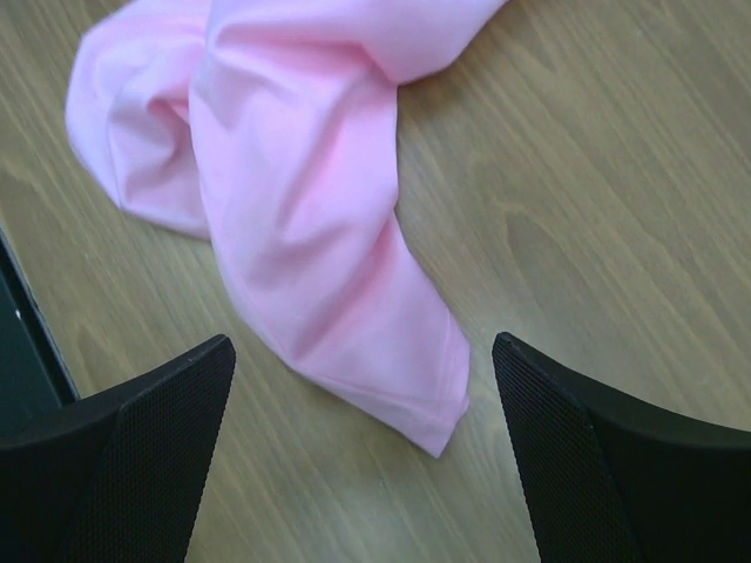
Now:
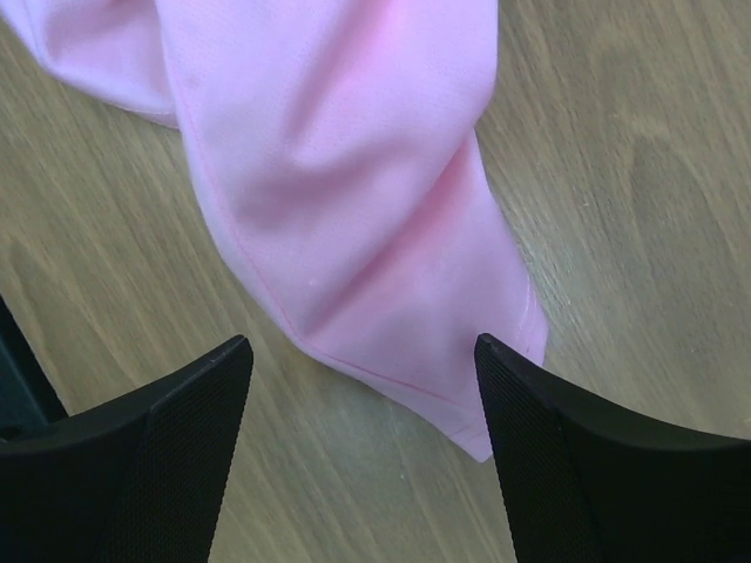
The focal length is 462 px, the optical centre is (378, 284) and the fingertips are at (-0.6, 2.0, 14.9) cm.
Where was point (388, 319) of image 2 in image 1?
[352, 343]
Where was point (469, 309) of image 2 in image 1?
[407, 335]
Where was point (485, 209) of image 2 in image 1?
[407, 265]
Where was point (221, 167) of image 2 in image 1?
[235, 249]
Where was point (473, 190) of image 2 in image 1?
[398, 255]
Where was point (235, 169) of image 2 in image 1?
[245, 249]
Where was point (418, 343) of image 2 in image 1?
[375, 359]
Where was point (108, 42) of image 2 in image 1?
[160, 190]
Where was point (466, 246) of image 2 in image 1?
[398, 291]
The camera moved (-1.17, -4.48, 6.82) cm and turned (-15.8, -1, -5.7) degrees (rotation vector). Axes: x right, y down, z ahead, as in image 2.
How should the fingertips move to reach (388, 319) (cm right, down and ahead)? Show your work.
In image 1: (352, 343)
Lens distortion: small
Corrected for the turn = (352, 343) rotated by (15.8, 1, 5.7) degrees = (361, 212)
Disparity in y = 212 - 319 = -107 px
Pixels from centre = 212 - 284 = -72 px
Depth = (focal length × move down - pixels from centre × move ahead) / disparity = (462 × (-4.48) - (-72) × 6.82) / (-107) = (-2069.76 - (-491.04)) / (-107) = -1578.72 / (-107) = 14.8 cm
Right of the camera = (x - centre x) × depth / focal length = (388 - 378) × 14.8 / 462 = 0.3 cm
Down from the camera = (y - centre y) × depth / focal length = (319 - 284) × 14.8 / 462 = 1.1 cm
From the fingertips = (right, down, depth) - fingertips = (0.3, 1.1, 14.8) - (-0.6, 2.0, 14.9) = (0.9, -0.9, -0.1) cm
Between the fingers? maybe
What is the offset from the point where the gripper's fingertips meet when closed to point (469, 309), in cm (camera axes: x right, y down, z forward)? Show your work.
In image 1: (407, 335)
Lens distortion: small
Corrected for the turn = (407, 335) rotated by (15.8, 1, 5.7) degrees = (417, 210)
Disparity in y = 210 - 309 = -99 px
Pixels from centre = 210 - 284 = -74 px
Depth = (focal length × move down - pixels from centre × move ahead) / disparity = (462 × (-4.48) - (-74) × 6.82) / (-99) = (-2069.76 - (-504.68)) / (-99) = -1565.08 / (-99) = 15.8 cm
Right of the camera = (x - centre x) × depth / focal length = (469 - 378) × 15.8 / 462 = 3.1 cm
Down from the camera = (y - centre y) × depth / focal length = (309 - 284) × 15.8 / 462 = 0.9 cm
From the fingertips = (right, down, depth) - fingertips = (3.1, 0.9, 15.8) - (-0.6, 2.0, 14.9) = (3.7, -1.1, 0.9) cm
Between the fingers? maybe
